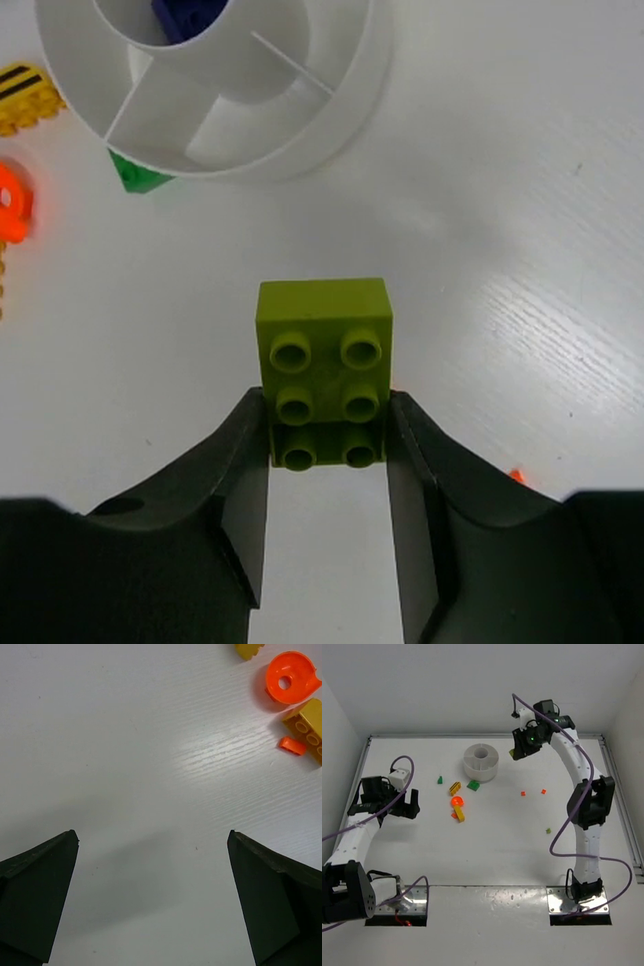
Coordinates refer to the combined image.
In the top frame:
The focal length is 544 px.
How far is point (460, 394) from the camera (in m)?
0.318
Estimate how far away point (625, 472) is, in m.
0.307
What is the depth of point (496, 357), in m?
0.311
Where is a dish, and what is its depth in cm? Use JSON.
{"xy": [347, 91], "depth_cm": 23.7}
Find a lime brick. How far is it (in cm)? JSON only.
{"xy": [323, 344], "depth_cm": 12.7}
